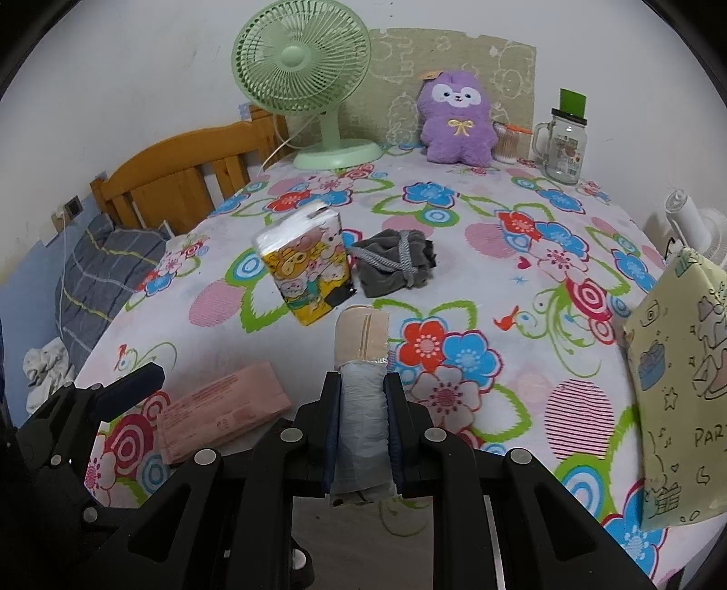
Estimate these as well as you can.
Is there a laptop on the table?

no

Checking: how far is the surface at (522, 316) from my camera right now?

18.3cm

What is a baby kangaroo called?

a joey

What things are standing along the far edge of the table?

A green fan, a purple plush toy, a small cup and a glass jar with a green lid.

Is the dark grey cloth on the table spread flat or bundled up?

bundled up

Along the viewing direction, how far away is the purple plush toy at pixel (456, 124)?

37.7cm

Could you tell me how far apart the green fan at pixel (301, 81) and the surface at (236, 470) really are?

44.4cm

